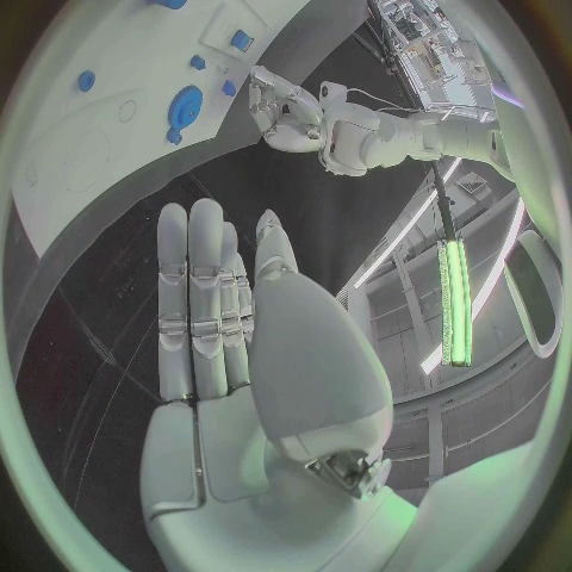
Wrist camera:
Along the viewing direction, how far away is the spot at pixel (335,197)?
104.4 cm.
Can you tell if the spot at pixel (303,249) is closer to the camera than the spot at pixel (144,285)? Return a boolean.
False
Between the spot at pixel (303,249) and the spot at pixel (144,285), what's the distance?
105.8 cm.
Estimate depth: the spot at pixel (308,218).
111.5 cm.
In this picture, how far from the camera is the spot at pixel (204,126)?
25.1 cm.
need distance the spot at pixel (204,126) to the spot at pixel (290,213)
87.5 cm.
How far from the spot at pixel (335,197) is the spot at pixel (308,218)?
23.7 cm.
